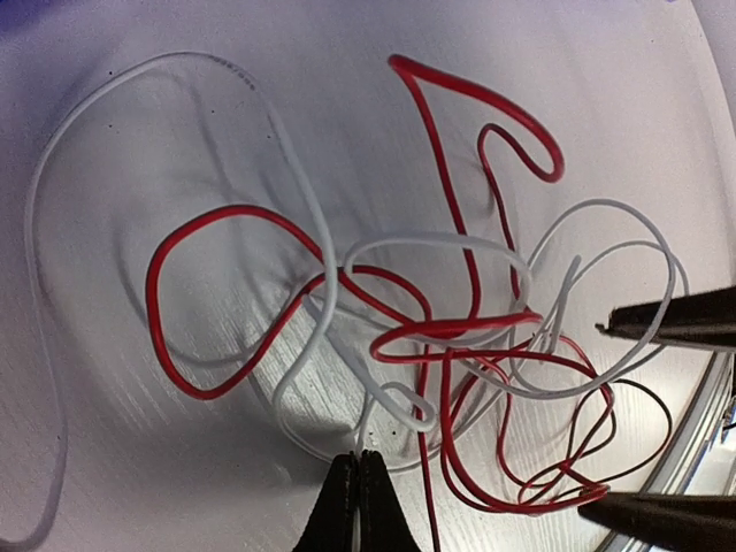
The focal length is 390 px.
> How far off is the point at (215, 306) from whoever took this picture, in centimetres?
8.2 cm from the camera.
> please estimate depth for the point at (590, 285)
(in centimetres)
Roughly 14.2 cm from the viewpoint.
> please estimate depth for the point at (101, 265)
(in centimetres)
Depth: 7.1 cm.
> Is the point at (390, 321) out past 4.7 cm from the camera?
Yes.
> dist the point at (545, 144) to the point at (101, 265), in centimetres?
Close to 13.9 cm.
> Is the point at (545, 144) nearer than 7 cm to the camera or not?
No.
